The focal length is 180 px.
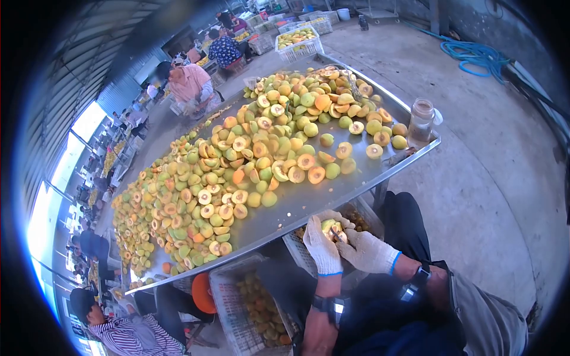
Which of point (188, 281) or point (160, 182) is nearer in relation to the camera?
point (160, 182)

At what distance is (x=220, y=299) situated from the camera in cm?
74.4

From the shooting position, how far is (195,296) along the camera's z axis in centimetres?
80.1

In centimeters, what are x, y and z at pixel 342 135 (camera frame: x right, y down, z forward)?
(17.3, -20.2, 74.6)

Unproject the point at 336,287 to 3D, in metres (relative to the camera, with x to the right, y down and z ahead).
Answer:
(0.079, 0.232, 0.357)

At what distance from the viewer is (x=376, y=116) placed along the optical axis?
68.1 cm

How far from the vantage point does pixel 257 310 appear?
845mm

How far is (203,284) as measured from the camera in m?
0.885

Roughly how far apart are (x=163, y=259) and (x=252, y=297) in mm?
596

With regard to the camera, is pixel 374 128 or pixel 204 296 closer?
pixel 374 128

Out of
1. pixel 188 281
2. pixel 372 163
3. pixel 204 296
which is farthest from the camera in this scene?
pixel 188 281

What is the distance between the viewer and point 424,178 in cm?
95.5

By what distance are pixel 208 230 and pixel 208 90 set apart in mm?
1273

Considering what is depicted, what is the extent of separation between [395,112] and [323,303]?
76.5 centimetres

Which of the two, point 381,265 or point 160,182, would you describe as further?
point 160,182

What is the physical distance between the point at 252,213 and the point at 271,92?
0.553 meters

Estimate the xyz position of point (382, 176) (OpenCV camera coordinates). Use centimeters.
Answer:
(25.5, -2.2, 54.2)

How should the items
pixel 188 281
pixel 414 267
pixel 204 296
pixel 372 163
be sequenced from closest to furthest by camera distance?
pixel 414 267
pixel 372 163
pixel 204 296
pixel 188 281

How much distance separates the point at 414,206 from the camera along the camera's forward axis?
44.2cm

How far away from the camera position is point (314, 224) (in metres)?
0.367

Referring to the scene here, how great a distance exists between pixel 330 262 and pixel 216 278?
31.64 inches

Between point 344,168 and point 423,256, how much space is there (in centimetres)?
39.8

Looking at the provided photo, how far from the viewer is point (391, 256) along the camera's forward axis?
313 mm
